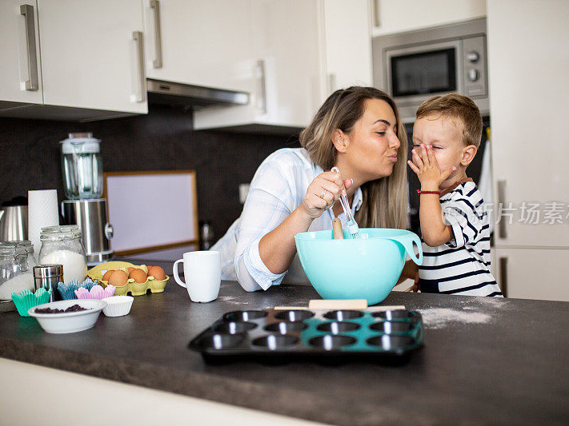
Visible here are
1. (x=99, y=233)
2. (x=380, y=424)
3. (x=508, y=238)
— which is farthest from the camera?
(x=508, y=238)

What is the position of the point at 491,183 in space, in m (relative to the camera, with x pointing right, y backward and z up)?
(0.92, -2.39, 0.13)

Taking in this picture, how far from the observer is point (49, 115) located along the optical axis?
1.90 metres

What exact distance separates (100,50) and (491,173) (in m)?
1.67

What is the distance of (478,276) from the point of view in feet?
4.60

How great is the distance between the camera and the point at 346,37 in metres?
2.80

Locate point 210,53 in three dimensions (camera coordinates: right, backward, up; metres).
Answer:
(-0.30, -2.19, 0.64)

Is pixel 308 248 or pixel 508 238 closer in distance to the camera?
pixel 308 248

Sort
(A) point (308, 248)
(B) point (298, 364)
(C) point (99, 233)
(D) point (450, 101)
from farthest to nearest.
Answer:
(C) point (99, 233), (D) point (450, 101), (A) point (308, 248), (B) point (298, 364)

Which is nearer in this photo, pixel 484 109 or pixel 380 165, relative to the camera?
pixel 380 165

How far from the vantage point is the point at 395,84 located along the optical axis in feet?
8.90

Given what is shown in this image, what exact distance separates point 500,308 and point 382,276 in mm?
222

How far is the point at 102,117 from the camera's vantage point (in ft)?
6.47

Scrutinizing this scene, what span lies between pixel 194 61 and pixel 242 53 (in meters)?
0.30

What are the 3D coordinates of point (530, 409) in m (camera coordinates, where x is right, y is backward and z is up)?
(0.26, -0.57, -0.21)

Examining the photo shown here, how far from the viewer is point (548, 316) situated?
92 cm

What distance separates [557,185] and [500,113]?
0.39 metres

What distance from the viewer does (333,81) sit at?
2.84 m

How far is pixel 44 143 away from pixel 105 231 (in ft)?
1.41

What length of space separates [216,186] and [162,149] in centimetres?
40

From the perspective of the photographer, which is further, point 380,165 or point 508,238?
point 508,238

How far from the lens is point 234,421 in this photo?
716 mm

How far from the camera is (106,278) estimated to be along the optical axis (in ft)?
4.24
